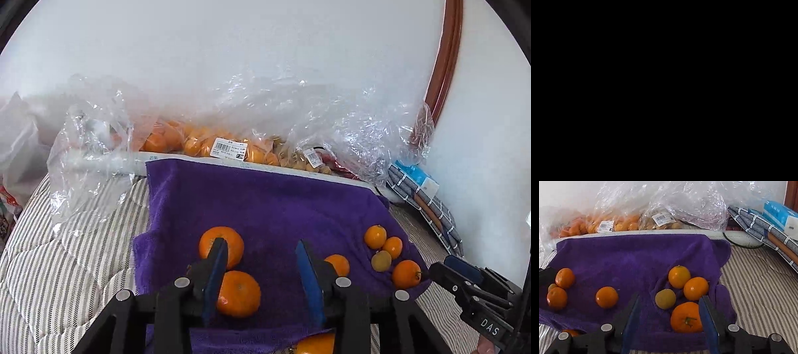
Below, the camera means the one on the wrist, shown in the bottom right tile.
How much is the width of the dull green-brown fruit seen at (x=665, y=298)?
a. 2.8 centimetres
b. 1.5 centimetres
a
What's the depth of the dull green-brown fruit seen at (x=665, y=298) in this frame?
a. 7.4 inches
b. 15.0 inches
a
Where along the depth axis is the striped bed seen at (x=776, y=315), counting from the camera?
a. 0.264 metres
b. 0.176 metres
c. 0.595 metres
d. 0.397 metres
b
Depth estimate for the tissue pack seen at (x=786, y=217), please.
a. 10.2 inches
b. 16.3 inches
a
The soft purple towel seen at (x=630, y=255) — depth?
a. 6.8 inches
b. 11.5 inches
b
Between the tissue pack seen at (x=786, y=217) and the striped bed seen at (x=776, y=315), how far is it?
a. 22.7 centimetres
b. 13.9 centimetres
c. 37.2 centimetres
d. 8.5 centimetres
a
